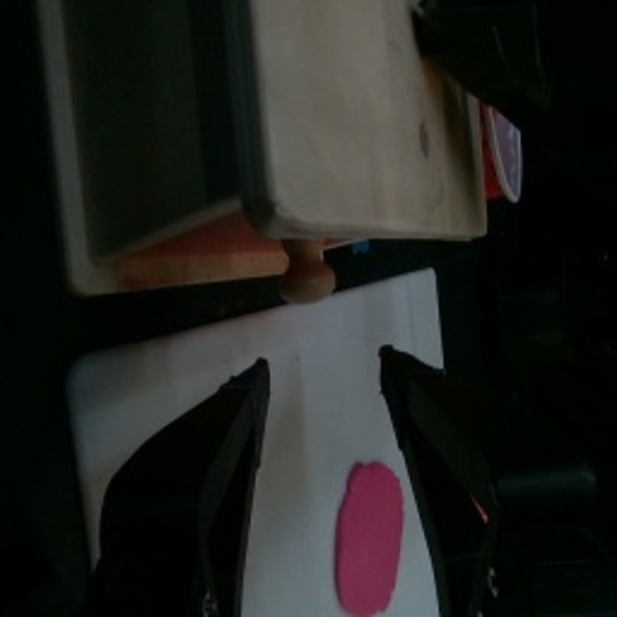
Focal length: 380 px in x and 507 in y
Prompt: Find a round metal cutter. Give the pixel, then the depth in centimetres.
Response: I can't find the round metal cutter in this picture.

